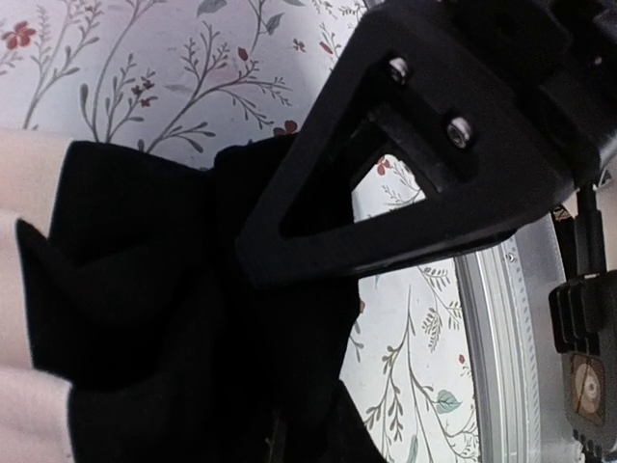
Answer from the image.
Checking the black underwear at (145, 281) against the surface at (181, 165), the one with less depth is the black underwear at (145, 281).
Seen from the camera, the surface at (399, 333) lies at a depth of 151 mm.
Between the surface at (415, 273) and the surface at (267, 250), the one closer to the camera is the surface at (267, 250).
